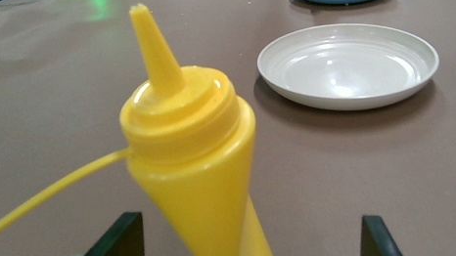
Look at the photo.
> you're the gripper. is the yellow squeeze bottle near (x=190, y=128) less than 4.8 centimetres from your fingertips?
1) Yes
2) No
2
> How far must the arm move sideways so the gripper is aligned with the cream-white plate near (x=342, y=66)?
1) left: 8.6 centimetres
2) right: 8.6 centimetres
2
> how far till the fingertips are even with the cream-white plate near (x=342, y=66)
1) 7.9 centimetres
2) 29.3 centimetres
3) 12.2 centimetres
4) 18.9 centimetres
2
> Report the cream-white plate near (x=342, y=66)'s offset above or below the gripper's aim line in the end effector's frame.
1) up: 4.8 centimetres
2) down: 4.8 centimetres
1
